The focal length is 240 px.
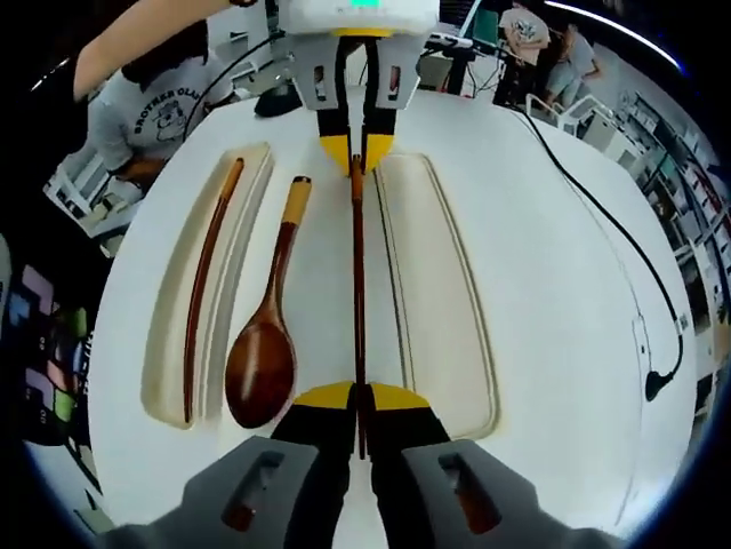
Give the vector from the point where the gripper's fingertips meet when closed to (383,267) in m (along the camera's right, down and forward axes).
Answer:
(0.002, -0.060, 0.025)

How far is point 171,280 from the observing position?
0.128 m

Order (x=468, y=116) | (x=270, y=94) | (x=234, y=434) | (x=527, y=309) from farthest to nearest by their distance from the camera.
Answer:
(x=468, y=116), (x=270, y=94), (x=527, y=309), (x=234, y=434)

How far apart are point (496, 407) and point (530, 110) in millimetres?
2055

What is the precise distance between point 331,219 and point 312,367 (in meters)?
0.103

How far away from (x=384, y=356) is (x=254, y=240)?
11.8 cm

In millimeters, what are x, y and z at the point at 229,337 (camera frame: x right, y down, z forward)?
(-81, 38, 126)

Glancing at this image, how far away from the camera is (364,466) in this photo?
96 mm

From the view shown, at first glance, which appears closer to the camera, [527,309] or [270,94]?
[527,309]

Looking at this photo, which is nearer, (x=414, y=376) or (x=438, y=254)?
(x=414, y=376)

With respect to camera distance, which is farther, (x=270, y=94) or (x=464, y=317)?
(x=270, y=94)

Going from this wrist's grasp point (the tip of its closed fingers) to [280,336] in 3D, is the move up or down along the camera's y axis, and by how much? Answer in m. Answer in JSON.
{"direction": "up", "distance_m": 0.023}

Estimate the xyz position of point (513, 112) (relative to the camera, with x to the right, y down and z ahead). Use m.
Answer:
(0.299, -0.321, 0.324)

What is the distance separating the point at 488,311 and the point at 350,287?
0.090 meters

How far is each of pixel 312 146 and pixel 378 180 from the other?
87 millimetres

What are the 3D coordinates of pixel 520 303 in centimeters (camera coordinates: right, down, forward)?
(11.0, 2.0, 14.1)

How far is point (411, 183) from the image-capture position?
0.626 feet

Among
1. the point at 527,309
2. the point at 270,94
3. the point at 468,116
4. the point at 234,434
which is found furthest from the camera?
the point at 468,116

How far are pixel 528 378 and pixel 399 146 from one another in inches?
9.14

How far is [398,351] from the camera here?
5.01 inches

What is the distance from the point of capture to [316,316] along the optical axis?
0.136 m

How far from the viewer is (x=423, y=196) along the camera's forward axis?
0.603 ft

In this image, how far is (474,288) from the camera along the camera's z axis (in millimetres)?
144

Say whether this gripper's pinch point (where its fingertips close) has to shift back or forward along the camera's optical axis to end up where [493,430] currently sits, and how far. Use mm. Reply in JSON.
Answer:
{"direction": "back", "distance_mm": 27}

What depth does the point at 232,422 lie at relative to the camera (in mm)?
102

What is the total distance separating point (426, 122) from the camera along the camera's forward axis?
253mm

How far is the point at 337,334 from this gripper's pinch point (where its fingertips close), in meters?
0.034
